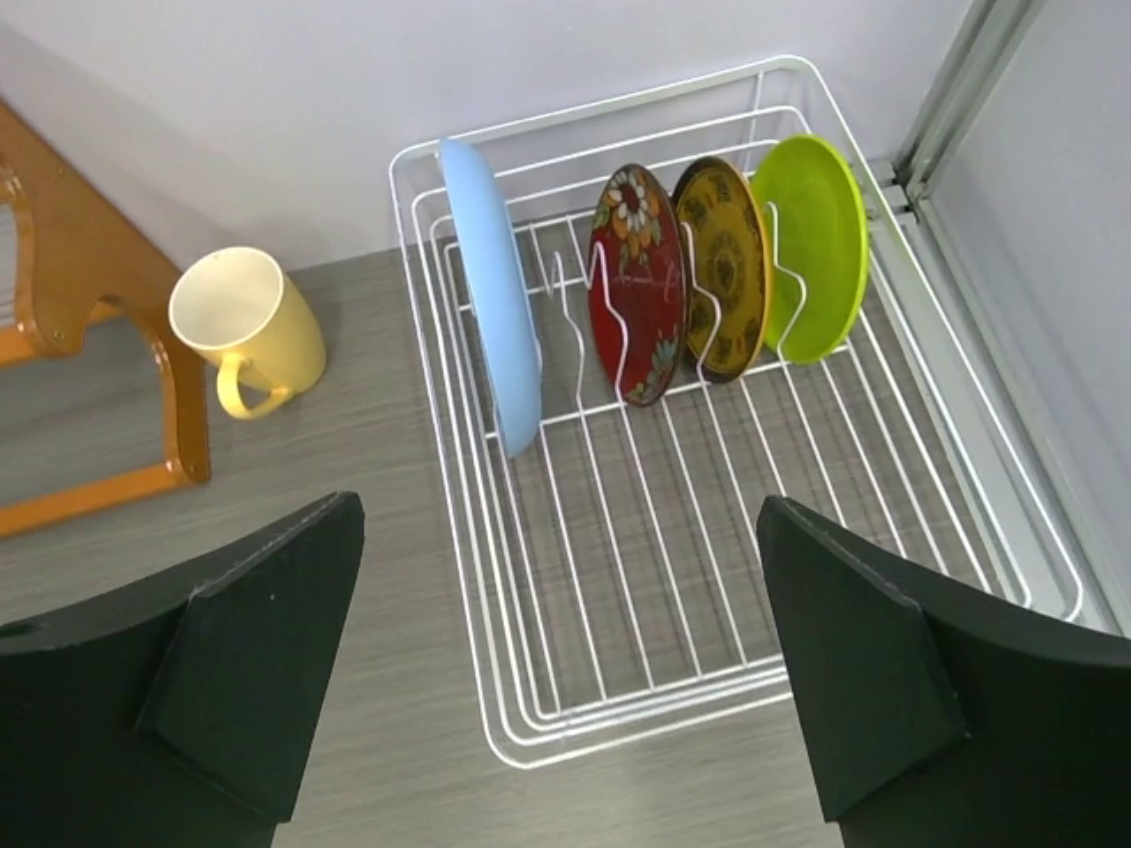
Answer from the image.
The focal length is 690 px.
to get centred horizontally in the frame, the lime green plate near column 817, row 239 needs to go left.
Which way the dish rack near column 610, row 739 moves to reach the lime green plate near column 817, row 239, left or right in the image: right.
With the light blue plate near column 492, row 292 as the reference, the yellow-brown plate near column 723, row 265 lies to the right in the picture.
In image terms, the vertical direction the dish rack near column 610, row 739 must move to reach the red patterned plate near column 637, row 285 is up.
